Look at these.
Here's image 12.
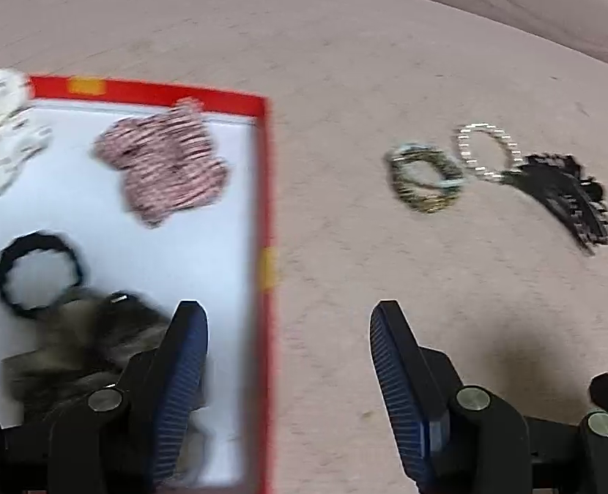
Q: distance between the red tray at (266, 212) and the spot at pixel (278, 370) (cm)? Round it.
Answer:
9 cm.
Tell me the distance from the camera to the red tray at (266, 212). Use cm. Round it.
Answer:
27 cm.
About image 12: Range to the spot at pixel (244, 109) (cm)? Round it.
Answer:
31 cm.
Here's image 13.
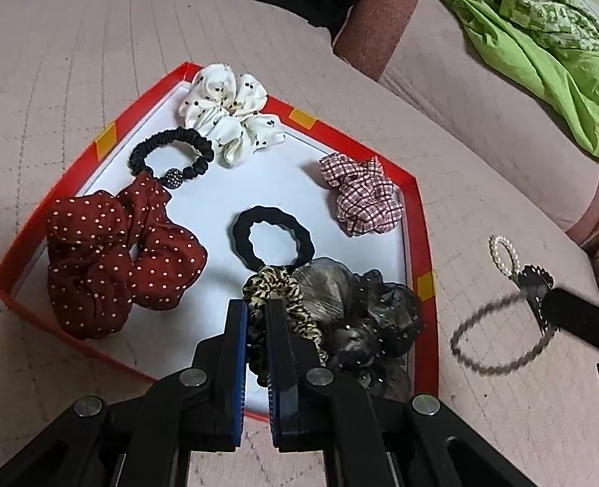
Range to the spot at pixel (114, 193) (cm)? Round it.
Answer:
20 cm.
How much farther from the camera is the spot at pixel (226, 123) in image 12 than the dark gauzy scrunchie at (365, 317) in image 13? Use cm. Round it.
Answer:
14 cm.
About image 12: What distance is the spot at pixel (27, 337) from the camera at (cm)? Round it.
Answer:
21 cm.
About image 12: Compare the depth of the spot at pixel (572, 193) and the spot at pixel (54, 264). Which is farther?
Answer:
The spot at pixel (572, 193).
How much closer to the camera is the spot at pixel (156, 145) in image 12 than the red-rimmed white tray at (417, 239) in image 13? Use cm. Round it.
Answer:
4 cm.
